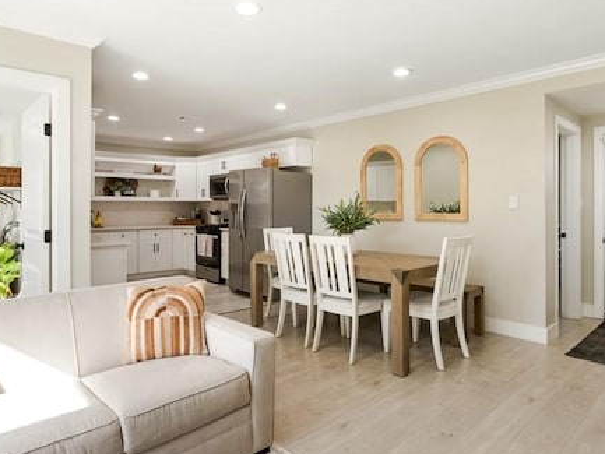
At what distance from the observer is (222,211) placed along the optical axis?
25.0 feet

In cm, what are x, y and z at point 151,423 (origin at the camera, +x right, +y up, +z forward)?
(-59, -76, 166)

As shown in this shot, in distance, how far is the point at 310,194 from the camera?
586 cm

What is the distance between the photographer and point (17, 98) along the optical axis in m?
3.17

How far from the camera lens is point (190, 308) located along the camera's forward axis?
229 centimetres

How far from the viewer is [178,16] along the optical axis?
2.55 metres

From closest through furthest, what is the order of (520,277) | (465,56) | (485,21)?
(485,21)
(465,56)
(520,277)

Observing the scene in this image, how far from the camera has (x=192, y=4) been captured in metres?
2.41

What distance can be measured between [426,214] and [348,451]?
2.92 metres

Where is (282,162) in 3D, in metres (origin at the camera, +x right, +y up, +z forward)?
(-0.28, 0.93, 5.81)

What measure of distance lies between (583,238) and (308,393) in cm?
368

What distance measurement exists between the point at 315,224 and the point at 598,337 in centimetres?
339

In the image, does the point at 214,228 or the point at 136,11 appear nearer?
the point at 136,11

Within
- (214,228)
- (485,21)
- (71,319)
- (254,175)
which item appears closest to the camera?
(71,319)

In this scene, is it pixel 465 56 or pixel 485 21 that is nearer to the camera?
pixel 485 21

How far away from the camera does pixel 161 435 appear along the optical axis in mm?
1691

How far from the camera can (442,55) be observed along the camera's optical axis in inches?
128

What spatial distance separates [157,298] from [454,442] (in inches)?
68.6

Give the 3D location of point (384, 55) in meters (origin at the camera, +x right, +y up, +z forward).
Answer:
(0.66, 1.39, 3.25)

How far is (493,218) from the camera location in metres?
4.03

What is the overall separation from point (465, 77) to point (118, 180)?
5.97 m

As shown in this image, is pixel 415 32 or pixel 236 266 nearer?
pixel 415 32

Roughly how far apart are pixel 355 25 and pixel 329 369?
2468 millimetres
